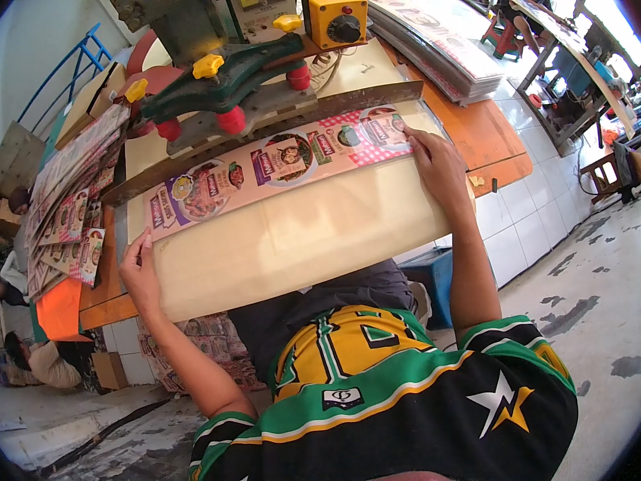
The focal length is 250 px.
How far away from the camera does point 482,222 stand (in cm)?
121.6

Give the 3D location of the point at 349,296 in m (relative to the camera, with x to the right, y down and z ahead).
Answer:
(0.059, 0.113, 0.489)

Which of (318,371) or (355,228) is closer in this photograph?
(318,371)

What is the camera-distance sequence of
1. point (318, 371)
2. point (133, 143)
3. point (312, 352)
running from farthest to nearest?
point (133, 143)
point (312, 352)
point (318, 371)

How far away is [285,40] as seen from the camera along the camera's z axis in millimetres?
243

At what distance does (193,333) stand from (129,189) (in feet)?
2.490

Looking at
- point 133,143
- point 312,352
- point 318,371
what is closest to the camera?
point 318,371

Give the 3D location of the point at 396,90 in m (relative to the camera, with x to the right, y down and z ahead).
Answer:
(0.153, -0.294, 0.406)

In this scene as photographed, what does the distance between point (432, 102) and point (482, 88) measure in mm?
127

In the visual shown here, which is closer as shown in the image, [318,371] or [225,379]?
[318,371]

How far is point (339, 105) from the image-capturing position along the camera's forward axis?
1.344 ft

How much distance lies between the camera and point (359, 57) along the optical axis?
44.3cm

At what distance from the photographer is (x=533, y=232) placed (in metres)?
1.182

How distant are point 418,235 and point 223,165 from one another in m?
0.369

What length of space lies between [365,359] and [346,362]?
1.15 inches

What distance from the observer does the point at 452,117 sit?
16.91 inches

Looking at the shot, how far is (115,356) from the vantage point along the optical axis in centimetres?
114.2

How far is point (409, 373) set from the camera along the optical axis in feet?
0.779

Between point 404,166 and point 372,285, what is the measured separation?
0.810ft

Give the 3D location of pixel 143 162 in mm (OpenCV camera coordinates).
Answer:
(-415, -183, 447)

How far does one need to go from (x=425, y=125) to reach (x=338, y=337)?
427 mm

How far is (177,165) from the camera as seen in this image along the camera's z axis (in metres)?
0.391

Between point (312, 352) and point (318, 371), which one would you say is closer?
point (318, 371)
